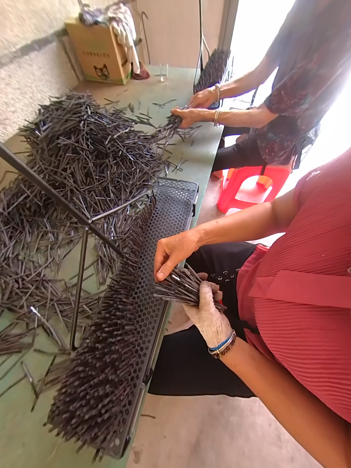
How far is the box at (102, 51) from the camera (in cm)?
94.4
